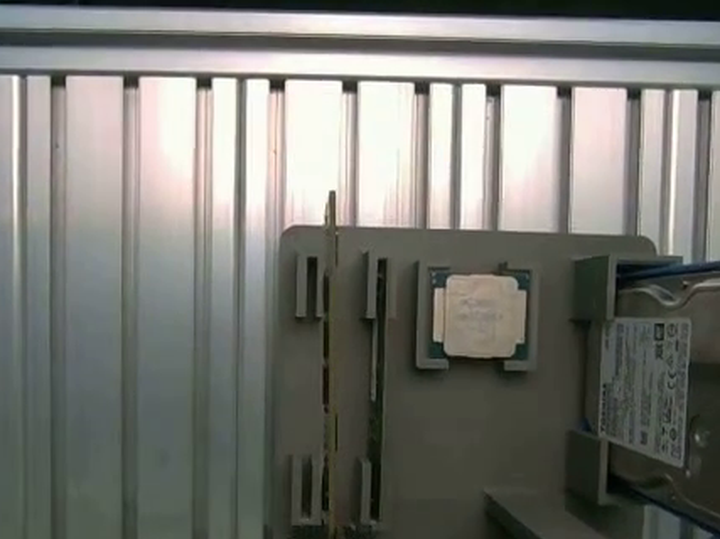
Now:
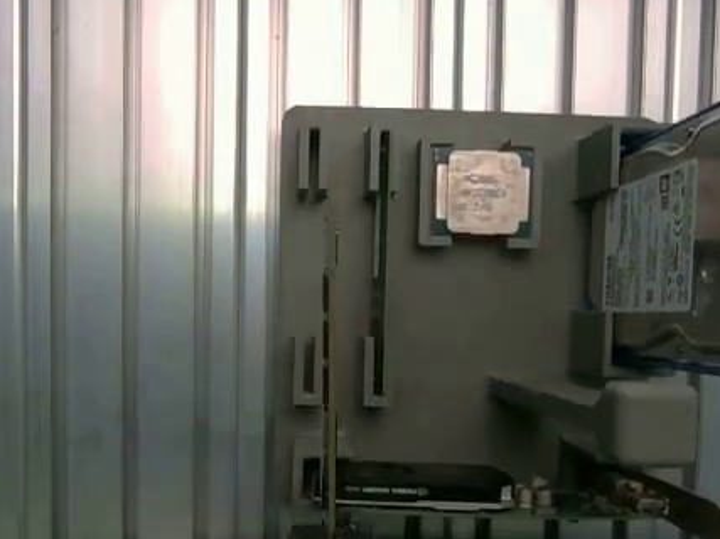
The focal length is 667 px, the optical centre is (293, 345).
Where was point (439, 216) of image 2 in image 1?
[436, 339]
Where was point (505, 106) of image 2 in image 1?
[502, 220]
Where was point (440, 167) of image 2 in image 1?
[438, 291]
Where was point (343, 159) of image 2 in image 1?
[340, 279]
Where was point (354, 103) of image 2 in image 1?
[353, 217]
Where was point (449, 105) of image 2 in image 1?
[446, 218]
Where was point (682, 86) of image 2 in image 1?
[677, 196]
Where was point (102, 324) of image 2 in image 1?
[101, 440]
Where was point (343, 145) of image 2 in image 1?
[341, 264]
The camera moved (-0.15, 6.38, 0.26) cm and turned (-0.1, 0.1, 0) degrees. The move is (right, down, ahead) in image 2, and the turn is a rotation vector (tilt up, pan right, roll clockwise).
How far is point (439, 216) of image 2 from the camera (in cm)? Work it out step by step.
Match in image 1: (436, 339)
Lens distortion: small
With the camera's turn undone = (436, 339) rotated by (0.1, -0.1, 0) degrees = (435, 338)
Disparity in y = 338 − 216 = 122 px
Pixels from centre = 338 − 345 = -7 px
Depth = (focal length × move down − pixels from centre × move ahead) / disparity = (667 × 6.38 − (-7) × 0.26) / 122 = (4255.46 − (-1.82)) / 122 = 4257.28 / 122 = 34.9 cm
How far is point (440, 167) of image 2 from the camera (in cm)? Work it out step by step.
Match in image 1: (438, 291)
Lens distortion: small
With the camera's turn undone = (438, 291) rotated by (0.1, -0.1, 0) degrees = (437, 290)
Disparity in y = 290 − 167 = 123 px
Pixels from centre = 290 − 345 = -55 px
Depth = (focal length × move down − pixels from centre × move ahead) / disparity = (667 × 6.38 − (-55) × 0.26) / 123 = (4255.46 − (-14.3)) / 123 = 4269.76 / 123 = 34.7 cm
